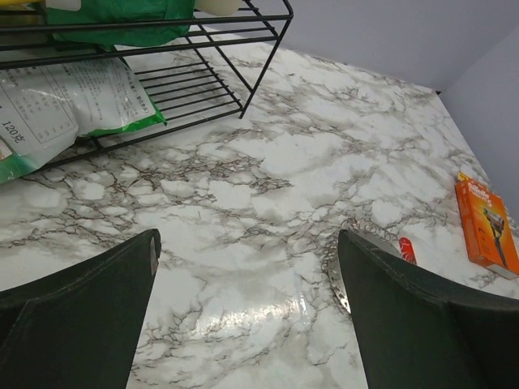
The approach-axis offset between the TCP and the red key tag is 17.5 centimeters.
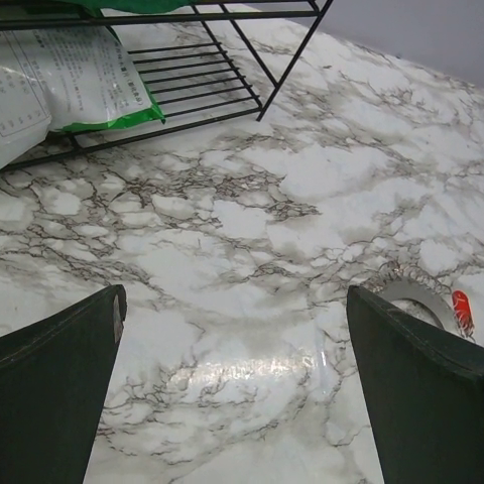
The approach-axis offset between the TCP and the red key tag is 17.0 centimeters.
